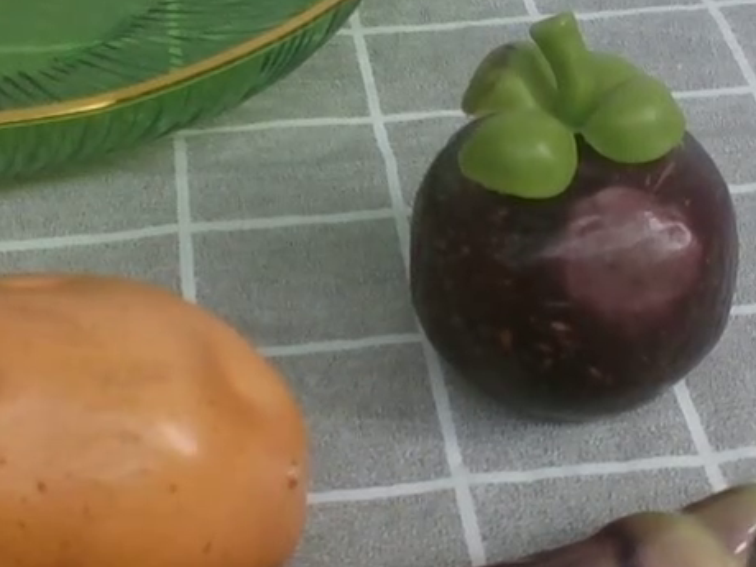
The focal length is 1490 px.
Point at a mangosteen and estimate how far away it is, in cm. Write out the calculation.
Position in the image: (574, 229)
Edges: (466, 378), (676, 101)
Size in the image = √((676 - 466)² + (378 - 101)²) = 348 px
Physical size ≈ 6.2 cm
Distance from the camera = focal length · physical size / size in the image = 1490 · 6.2 / 348 = 26.5 cm
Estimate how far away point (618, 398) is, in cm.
26.7
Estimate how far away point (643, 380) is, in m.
0.265
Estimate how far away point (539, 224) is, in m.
0.250
